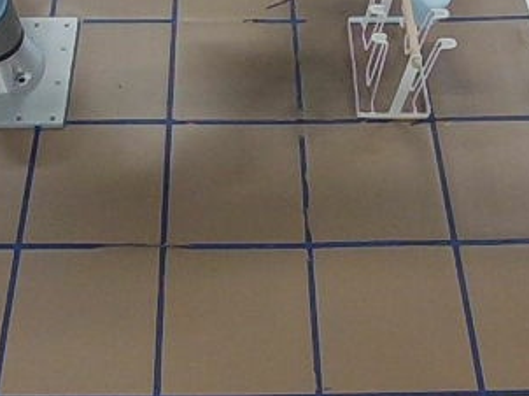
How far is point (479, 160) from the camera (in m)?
1.136
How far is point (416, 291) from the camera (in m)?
1.021
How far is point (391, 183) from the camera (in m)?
1.116
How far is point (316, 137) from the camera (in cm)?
116.1
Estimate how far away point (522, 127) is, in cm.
116.1
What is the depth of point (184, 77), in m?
1.230
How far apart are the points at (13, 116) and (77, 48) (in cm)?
18.8
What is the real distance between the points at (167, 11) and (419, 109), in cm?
53.2
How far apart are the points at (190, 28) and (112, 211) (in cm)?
41.6
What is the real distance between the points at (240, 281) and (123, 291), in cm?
18.7
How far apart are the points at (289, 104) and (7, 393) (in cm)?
67.0
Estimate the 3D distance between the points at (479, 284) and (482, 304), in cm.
3.2
